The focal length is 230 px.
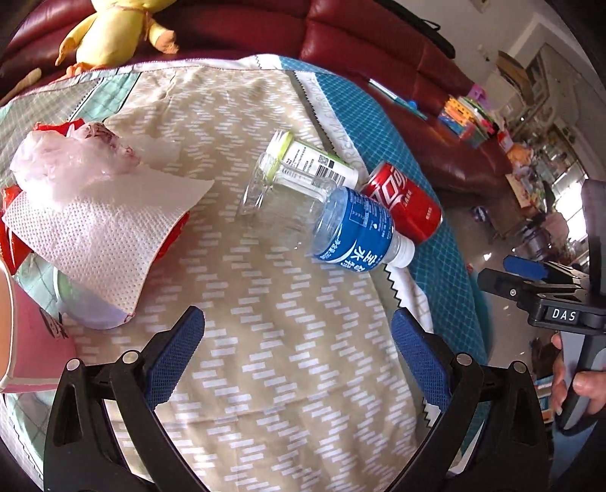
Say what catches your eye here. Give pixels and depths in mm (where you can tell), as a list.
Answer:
- yellow plush duck (113, 30)
- blue label (341, 226): 160 mm
- cloth-covered table (287, 378): 148 mm
- green cap (283, 147): 190 mm
- pink cup (27, 333)
- red can (401, 200): 221 mm

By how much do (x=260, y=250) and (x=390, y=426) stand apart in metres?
0.198

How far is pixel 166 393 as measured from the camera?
63mm

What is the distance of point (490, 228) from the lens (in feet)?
5.294

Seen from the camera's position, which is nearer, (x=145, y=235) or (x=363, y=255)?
(x=145, y=235)

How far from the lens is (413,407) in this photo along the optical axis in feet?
0.516

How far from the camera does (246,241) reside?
7.46 inches

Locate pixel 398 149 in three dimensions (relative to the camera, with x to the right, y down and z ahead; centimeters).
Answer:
(16.8, -15.8, 33.0)

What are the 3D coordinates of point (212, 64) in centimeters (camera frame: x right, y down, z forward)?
(-15.5, -34.0, 31.6)

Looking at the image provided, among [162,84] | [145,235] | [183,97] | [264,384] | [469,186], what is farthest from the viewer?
[469,186]

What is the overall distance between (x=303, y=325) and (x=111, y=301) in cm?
13.5

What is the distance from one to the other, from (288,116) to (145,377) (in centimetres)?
33.0

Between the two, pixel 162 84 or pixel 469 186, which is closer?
pixel 162 84

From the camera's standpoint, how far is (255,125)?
0.263 metres

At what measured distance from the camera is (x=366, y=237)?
0.165m

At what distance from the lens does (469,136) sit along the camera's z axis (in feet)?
3.492

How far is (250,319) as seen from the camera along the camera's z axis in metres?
0.160

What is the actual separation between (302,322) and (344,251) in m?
0.063
